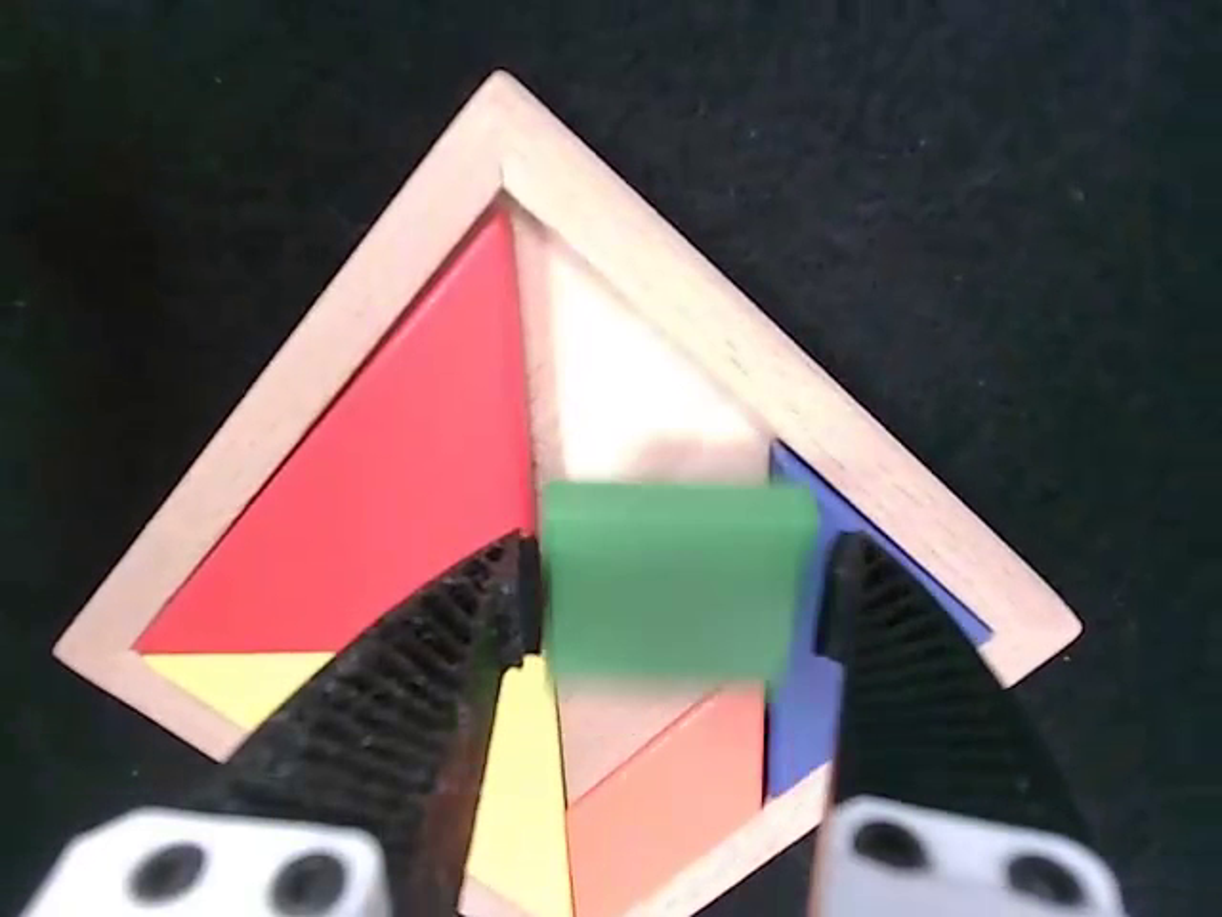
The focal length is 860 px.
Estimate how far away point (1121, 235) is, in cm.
12.3
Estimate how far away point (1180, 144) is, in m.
0.118
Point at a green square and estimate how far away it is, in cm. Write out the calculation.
Location: (673, 577)
Edges: (549, 579), (801, 583)
Span in the image = sqrt((801 - 549)**2 + (583 - 579)**2) = 252 px
Physical span ~ 3.8 cm
Depth = focal length * physical span / span in the image = 860 * 3.8 / 252 = 13.0 cm
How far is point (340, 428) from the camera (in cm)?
13.5
